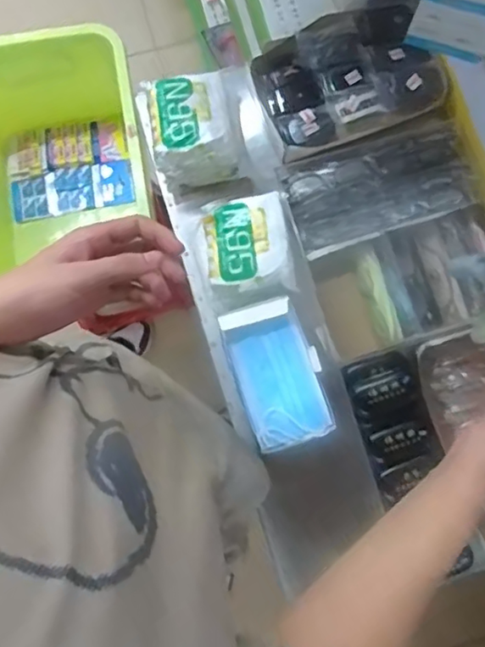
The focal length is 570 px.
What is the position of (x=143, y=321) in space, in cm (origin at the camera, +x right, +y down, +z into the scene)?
(-24.9, -1.0, 149.4)

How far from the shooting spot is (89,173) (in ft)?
4.109

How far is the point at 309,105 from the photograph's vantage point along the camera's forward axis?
2.674 ft

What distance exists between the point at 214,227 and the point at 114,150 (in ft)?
1.868

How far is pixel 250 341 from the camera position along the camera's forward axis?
2.491ft

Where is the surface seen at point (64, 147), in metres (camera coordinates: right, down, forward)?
(-0.378, -0.379, 1.222)

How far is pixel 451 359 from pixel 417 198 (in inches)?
9.08

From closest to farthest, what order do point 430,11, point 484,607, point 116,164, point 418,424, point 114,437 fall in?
1. point 114,437
2. point 430,11
3. point 418,424
4. point 116,164
5. point 484,607

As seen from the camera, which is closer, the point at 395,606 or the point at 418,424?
the point at 395,606

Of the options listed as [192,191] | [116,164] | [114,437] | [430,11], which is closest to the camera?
[114,437]

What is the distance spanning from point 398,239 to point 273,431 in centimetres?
30.4

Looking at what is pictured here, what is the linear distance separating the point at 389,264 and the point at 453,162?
6.83 inches

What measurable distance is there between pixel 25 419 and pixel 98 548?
109mm

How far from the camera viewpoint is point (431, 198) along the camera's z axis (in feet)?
2.630

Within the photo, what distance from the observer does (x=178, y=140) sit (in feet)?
2.479

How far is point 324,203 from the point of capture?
0.795m

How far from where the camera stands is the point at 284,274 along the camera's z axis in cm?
75.5

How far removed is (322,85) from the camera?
2.643 feet

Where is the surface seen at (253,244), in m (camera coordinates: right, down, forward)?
(0.016, -0.107, 0.758)

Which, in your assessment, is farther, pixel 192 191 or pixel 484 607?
pixel 484 607

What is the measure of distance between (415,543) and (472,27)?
1.804 ft

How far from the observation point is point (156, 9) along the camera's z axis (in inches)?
72.33
